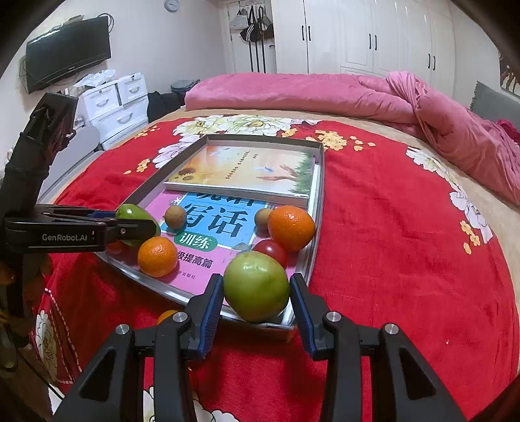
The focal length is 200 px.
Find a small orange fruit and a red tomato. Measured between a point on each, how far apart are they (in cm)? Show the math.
Small orange fruit: at (291, 227), depth: about 16.4 cm
Red tomato: at (268, 246), depth: about 15.6 cm
Offset across the image: about 2.5 cm
Depth offset = 16.4 - 15.6 = 0.8 cm
Total distance = sqrt(offset across the image^2 + depth offset^2) = sqrt(2.5^2 + 0.8^2) = 2.6 cm
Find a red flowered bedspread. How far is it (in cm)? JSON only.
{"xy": [409, 254], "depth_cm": 16.8}
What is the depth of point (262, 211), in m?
0.201
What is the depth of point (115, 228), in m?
0.127
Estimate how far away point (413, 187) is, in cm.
23.4
